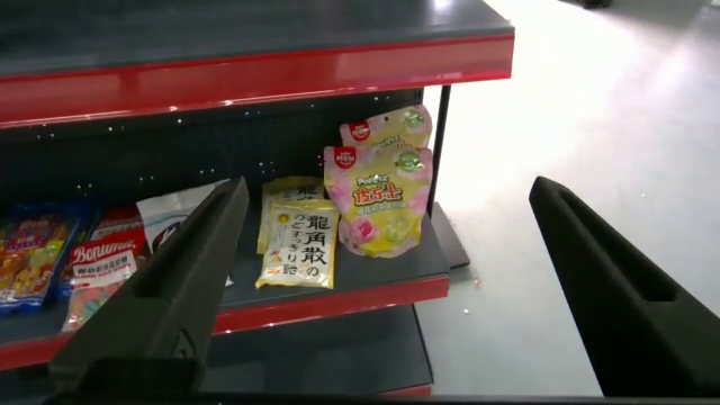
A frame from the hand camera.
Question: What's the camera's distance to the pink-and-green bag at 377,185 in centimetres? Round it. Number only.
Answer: 59

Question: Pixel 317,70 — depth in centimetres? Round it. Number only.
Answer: 32

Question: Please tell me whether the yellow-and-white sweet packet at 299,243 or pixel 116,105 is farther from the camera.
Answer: yellow-and-white sweet packet at 299,243

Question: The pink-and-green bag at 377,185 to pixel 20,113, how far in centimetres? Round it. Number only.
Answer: 42

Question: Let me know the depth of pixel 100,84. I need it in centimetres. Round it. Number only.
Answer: 30

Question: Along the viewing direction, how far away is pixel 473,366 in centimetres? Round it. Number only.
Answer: 112

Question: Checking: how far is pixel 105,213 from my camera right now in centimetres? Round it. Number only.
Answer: 76

